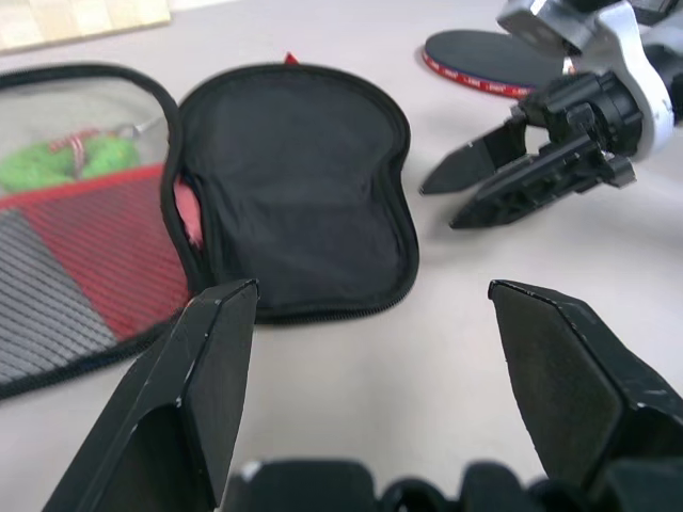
Distance of the spot at pixel 10,434 relative to the spot at pixel 291,99? Answer in cm. -> 29.4 centimetres
The spot at pixel 354,305 to the spot at pixel 67,31, how far? Answer in cm. -> 48.5 centimetres
How far into the scene is the spot at pixel 354,305, counting from the camera? Answer in cm. -> 21.9 centimetres
Find the real distance, not the image one, between the spot at pixel 592,453 and the spot at pixel 289,266. Answer in cm. -> 18.2 centimetres
Does the gap between the lens and the spot at pixel 499,306 exceed 20 centimetres? (Y/N) -> N
Could you estimate how far the spot at pixel 291,99 is from the camera? Answer in cm. -> 35.6 centimetres
